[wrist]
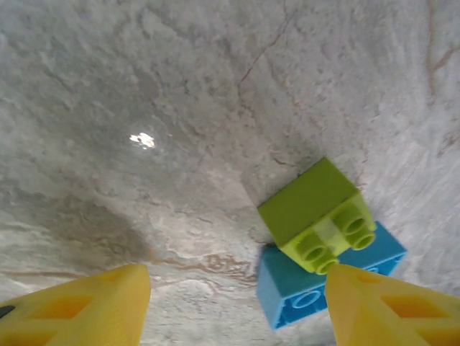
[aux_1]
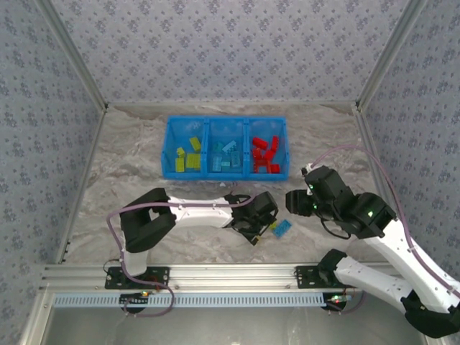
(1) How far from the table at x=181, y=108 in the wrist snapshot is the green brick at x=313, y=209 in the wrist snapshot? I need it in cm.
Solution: 5.5 centimeters.
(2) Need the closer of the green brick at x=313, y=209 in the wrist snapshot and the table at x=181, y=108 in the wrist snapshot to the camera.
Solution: The table.
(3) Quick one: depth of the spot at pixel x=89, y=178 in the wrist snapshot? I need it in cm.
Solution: 7.2 centimeters.
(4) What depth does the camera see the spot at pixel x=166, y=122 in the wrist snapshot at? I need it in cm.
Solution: 7.0 centimeters.
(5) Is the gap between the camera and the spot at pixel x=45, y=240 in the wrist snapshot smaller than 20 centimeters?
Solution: Yes.
